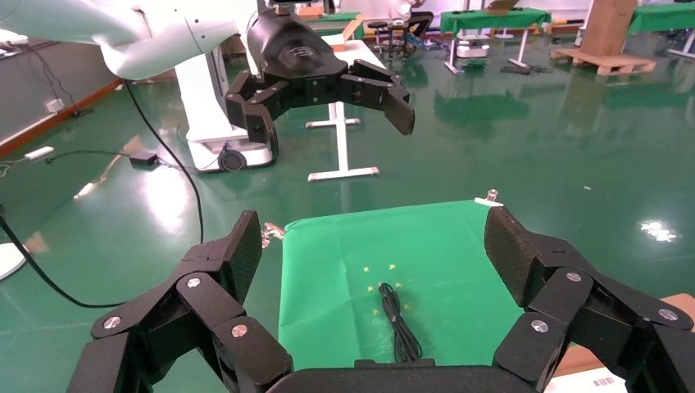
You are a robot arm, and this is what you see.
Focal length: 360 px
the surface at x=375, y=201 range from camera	116.2 cm
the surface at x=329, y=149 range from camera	150.2 cm
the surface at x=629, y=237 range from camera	94.4 cm
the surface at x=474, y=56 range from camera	271.6 cm
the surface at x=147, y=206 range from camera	118.7 cm
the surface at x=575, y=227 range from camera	99.0 cm
